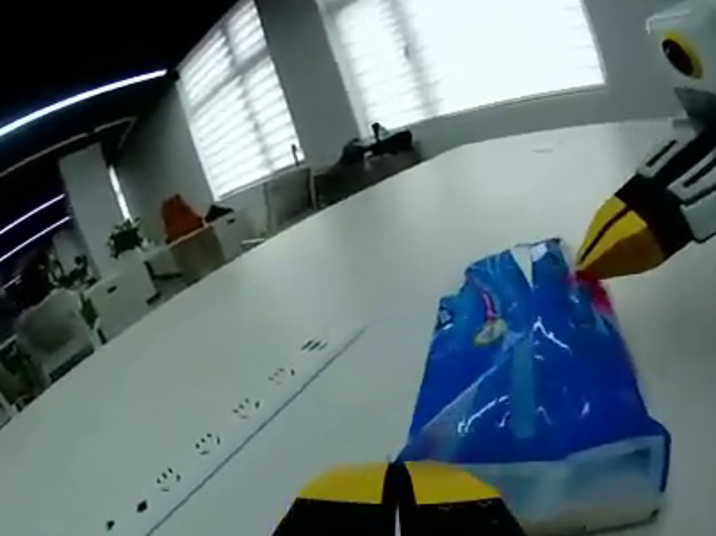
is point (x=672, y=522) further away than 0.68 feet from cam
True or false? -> False.
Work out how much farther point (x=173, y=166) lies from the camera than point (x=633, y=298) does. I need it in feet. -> 13.4 feet.
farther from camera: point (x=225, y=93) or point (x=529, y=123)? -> Point (x=225, y=93).
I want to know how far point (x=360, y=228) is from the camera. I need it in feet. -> 2.3 feet.
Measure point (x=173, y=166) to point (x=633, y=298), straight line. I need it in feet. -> 16.4 feet.
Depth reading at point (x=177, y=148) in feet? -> 13.5 feet.
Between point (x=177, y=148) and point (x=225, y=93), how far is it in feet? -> 3.9 feet.
